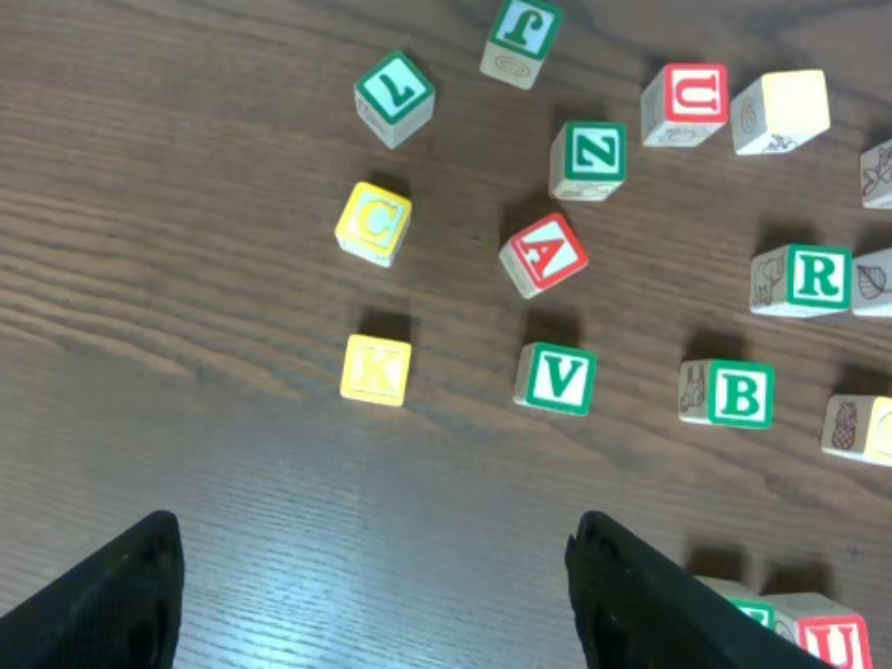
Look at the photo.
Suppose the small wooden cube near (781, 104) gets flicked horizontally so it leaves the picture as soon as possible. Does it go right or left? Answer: Right.
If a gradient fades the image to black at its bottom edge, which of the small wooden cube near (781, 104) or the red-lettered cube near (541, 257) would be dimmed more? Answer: The red-lettered cube.
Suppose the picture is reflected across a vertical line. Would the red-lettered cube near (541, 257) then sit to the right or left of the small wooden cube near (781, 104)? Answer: Right.
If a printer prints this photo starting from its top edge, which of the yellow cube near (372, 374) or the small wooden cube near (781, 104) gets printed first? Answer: The small wooden cube.
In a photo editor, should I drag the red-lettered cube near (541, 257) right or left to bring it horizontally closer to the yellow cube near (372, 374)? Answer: Left.
